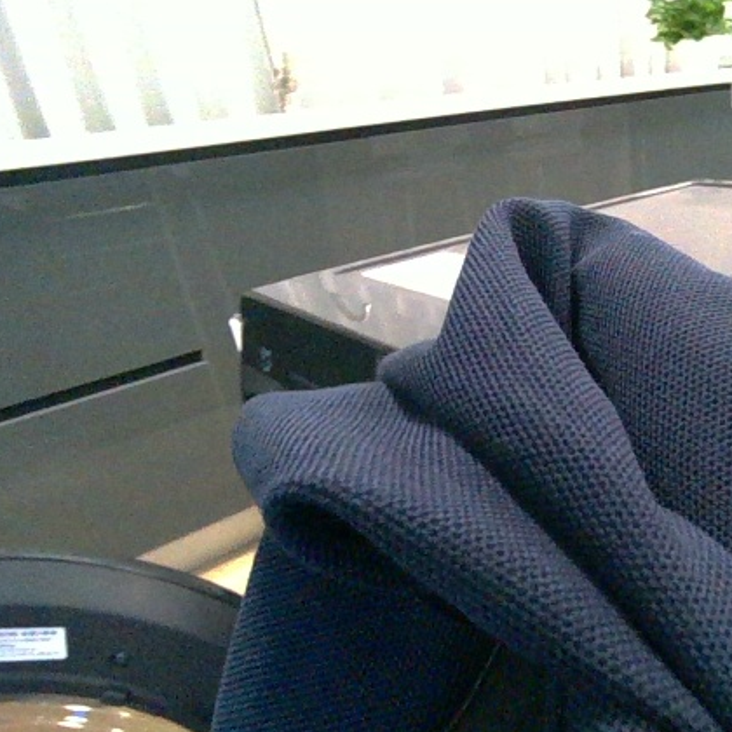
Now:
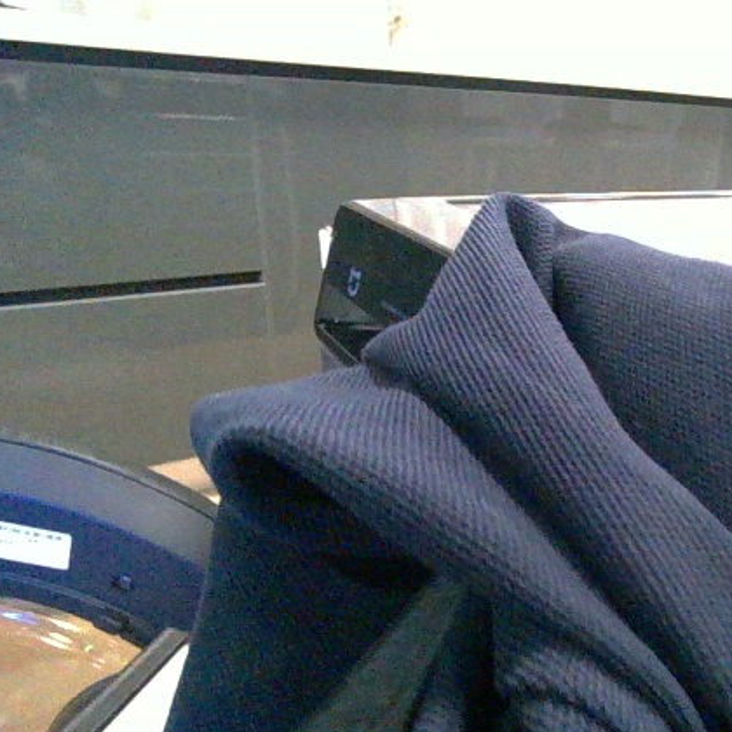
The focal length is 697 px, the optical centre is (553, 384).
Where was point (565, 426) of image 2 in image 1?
moved
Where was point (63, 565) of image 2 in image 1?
[62, 655]
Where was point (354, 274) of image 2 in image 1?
[265, 353]
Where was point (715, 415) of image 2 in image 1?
moved
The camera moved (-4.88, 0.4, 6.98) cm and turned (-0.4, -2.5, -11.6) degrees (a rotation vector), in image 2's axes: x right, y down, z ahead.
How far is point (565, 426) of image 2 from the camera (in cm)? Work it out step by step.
Match in image 1: it moved, so can't triangulate
Depth by eye ≈ 7.4 cm
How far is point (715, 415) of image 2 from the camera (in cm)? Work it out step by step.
Match in image 1: it moved, so can't triangulate
Depth by eye ≈ 8.4 cm
